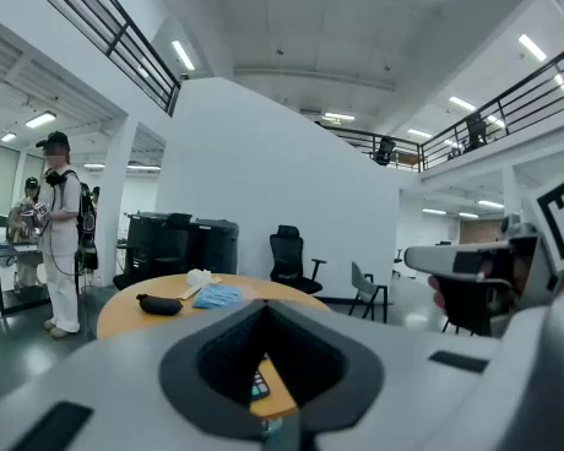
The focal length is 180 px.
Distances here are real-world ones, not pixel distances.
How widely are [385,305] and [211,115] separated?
3.559 meters

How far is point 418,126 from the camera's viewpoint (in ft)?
17.238

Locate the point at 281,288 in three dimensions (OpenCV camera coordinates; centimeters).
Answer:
(-0.1, 39.0, 112.1)

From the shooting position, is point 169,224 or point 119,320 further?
point 169,224

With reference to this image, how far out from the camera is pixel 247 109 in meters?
2.614

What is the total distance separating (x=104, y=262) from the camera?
1.743 metres

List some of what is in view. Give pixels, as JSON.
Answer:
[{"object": "calculator", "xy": [259, 387]}]

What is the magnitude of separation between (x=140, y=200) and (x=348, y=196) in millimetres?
5347

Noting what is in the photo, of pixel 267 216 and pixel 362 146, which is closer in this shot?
pixel 267 216

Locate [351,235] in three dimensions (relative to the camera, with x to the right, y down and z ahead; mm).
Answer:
(1035, 164, 2715)

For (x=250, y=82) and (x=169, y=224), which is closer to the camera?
(x=169, y=224)

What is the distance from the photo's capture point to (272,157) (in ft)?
8.669

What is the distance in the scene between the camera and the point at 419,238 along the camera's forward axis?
17.721ft

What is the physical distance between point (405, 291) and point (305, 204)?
3119 millimetres

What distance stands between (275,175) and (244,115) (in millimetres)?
1134

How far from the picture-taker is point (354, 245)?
107.03 inches

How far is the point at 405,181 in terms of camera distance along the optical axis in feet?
13.736

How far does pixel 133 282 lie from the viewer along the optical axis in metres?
1.292
